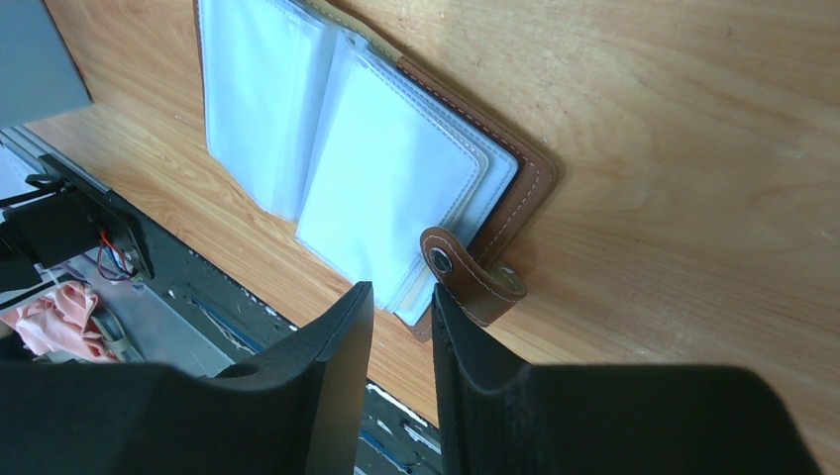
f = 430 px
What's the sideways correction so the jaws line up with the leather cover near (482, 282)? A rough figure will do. right by 0.03 m
